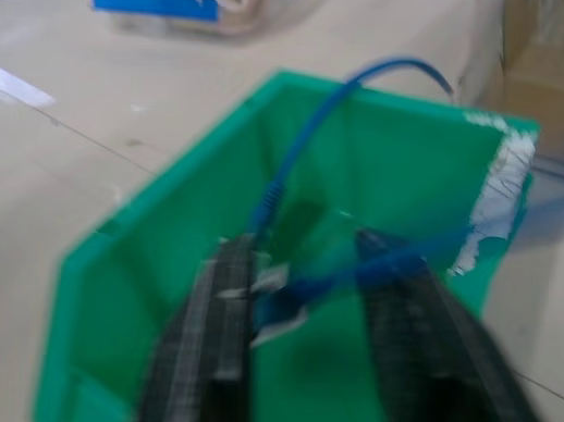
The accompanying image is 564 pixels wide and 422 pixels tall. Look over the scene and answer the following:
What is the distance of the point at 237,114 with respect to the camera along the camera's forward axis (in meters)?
0.204

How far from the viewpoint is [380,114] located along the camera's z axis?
20.6 cm

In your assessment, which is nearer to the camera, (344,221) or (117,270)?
(117,270)

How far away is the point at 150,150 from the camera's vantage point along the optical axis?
0.329 meters

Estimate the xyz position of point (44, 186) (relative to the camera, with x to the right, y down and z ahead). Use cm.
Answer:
(-17.6, -1.8, 30.9)

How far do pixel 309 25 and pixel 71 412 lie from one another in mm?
434

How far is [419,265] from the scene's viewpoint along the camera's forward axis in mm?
79

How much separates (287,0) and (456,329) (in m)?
0.527

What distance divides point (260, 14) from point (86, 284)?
1.271ft

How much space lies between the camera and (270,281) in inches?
3.70

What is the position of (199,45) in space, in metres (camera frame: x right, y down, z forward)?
(-0.087, -0.176, 0.444)

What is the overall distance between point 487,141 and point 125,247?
0.509 feet

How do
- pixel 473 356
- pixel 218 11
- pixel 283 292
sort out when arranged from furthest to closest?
pixel 218 11
pixel 283 292
pixel 473 356

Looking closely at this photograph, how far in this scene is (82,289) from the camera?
139mm

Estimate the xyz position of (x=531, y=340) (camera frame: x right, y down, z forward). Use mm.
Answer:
(115, 60, 203)

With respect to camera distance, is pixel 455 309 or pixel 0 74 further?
pixel 0 74

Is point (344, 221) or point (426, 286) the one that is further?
point (344, 221)

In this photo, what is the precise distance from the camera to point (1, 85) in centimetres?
43.5

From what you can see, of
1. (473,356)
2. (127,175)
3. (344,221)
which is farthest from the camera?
(127,175)

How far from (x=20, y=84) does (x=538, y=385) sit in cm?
50.0

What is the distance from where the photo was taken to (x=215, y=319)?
6.8 cm

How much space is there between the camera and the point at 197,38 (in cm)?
45.6

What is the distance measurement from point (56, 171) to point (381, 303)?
31.1cm
